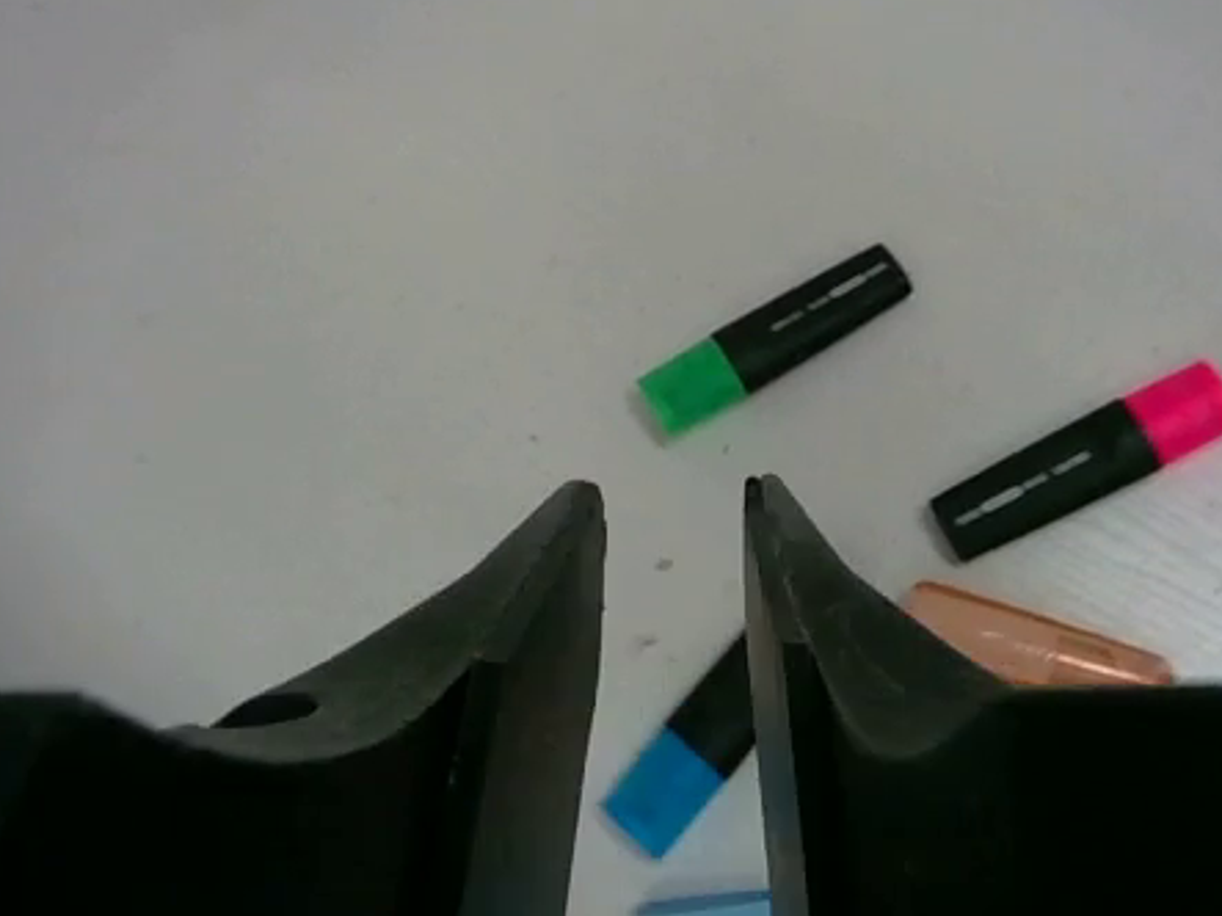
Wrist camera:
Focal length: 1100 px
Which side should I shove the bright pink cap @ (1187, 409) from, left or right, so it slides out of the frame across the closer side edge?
Left.
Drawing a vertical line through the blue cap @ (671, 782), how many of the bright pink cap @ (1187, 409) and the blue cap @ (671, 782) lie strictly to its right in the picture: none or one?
One.
